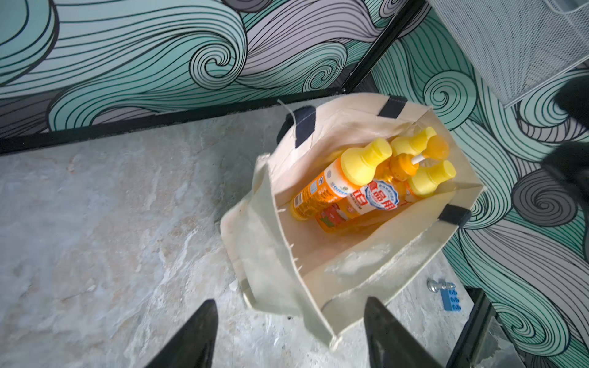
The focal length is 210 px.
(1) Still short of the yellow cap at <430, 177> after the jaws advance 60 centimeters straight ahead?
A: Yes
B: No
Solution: B
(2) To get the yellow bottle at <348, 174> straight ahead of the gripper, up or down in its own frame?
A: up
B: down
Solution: B
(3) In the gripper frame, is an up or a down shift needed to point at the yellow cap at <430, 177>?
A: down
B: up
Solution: A
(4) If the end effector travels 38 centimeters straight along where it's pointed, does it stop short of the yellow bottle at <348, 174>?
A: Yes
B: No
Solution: B
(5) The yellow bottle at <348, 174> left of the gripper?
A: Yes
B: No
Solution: B
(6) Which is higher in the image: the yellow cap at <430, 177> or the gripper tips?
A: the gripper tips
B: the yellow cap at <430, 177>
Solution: B
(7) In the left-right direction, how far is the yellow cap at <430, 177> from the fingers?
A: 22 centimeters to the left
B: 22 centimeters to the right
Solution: B
